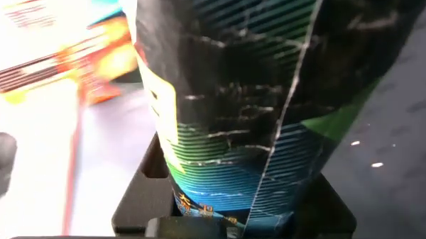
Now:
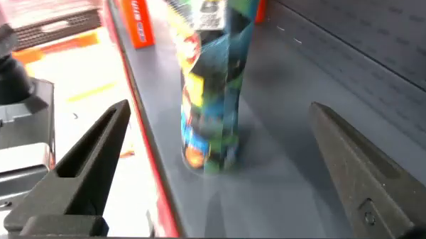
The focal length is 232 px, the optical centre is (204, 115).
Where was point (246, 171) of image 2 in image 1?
out of view
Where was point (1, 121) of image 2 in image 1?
out of view
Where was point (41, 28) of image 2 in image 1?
[21, 70]
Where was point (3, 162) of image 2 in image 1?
out of view
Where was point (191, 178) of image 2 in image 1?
out of view
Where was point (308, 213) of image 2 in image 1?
out of view
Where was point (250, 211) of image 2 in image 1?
out of view
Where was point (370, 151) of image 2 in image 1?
on the gripper
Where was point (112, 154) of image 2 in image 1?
on the gripper
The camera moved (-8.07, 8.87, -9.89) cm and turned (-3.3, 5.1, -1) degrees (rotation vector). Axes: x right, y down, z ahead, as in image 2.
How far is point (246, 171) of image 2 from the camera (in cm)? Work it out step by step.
In image 1: out of view, so can't triangulate
Depth by eye ≈ 27.0 cm
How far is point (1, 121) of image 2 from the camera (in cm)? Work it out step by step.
In image 1: out of view, so can't triangulate
Depth by eye ≈ 44.1 cm
